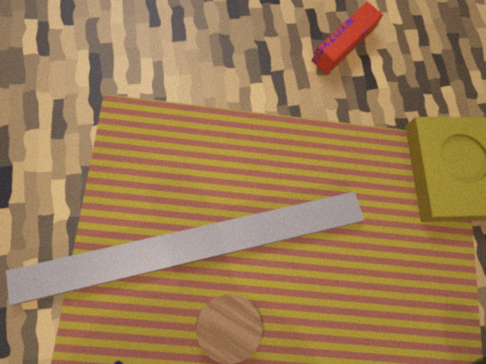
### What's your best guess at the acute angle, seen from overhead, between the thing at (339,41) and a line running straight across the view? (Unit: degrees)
47°

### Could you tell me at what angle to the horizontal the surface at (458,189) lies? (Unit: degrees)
0°

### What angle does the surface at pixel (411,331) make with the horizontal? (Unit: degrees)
0°

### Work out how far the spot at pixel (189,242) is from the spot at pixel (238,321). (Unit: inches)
2.7 in

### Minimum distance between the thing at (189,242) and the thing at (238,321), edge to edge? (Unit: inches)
1.0 in

